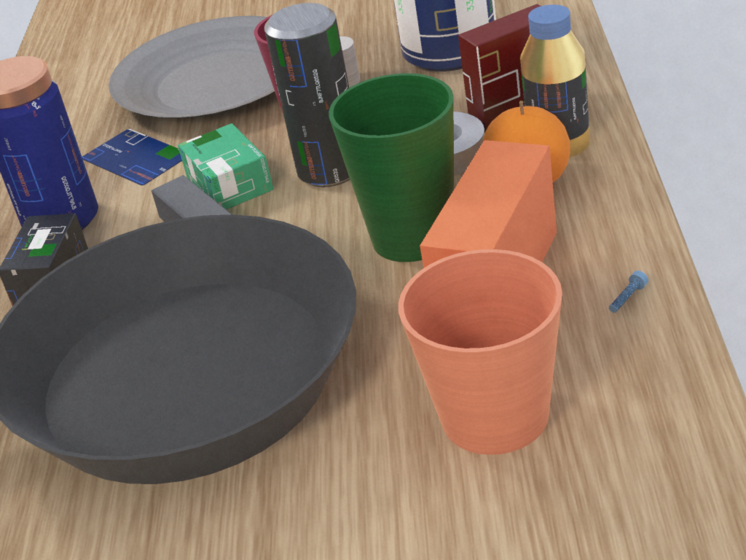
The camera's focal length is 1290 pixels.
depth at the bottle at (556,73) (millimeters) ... 940
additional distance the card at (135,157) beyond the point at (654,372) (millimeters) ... 304
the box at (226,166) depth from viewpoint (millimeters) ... 988
